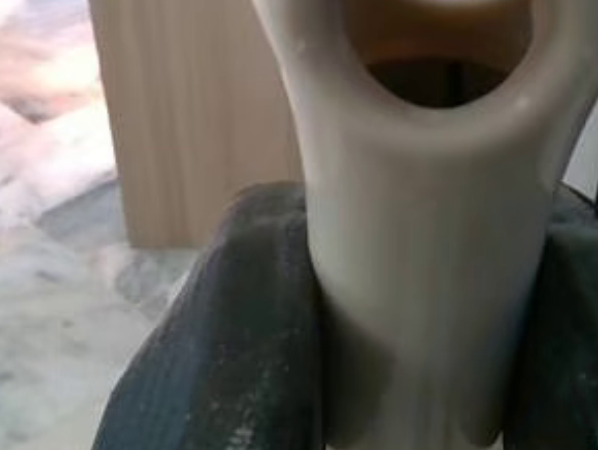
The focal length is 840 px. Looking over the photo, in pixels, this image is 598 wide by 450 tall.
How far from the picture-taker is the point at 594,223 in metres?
0.082

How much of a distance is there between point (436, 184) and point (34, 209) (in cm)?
151.8

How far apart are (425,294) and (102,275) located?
1312mm

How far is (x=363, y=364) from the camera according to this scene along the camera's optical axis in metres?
0.075

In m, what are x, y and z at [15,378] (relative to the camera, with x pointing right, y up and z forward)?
(-0.377, -0.203, 1.167)

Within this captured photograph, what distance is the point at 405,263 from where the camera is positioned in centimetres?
6.6

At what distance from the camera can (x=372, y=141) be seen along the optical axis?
6.2cm

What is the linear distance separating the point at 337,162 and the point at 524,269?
0.020 m

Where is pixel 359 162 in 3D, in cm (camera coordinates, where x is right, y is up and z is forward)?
(0.5, 0.5, 6.4)

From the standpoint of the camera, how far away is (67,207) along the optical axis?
150.6 centimetres

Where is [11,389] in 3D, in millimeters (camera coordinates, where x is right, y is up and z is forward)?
(-378, -214, 1153)

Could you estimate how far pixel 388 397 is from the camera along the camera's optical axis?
0.254 ft

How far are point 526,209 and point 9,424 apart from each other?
1131 mm

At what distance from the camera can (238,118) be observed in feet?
4.083

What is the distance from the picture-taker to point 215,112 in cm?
124.0

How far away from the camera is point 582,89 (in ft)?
0.205
